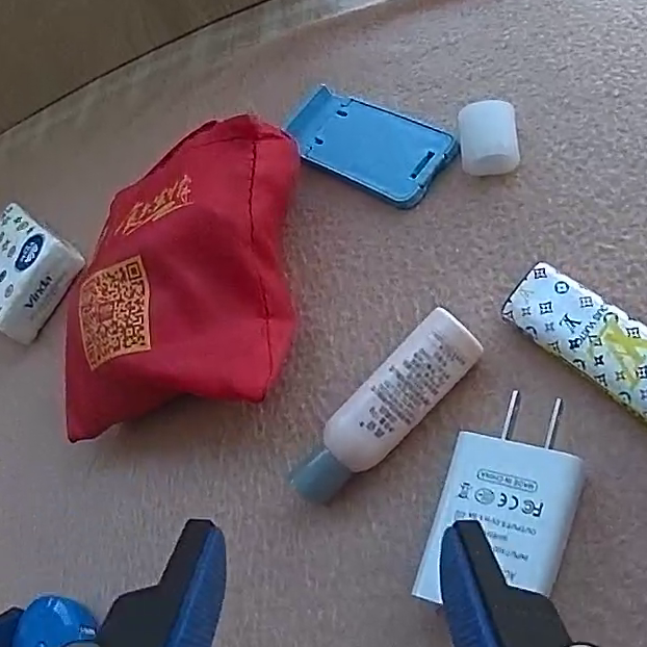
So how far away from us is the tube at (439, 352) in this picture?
18.6 centimetres
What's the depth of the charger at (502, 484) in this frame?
16.0 centimetres
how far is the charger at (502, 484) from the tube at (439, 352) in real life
4.5 centimetres
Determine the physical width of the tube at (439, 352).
2.0 centimetres
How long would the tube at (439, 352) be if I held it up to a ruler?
7.0 centimetres
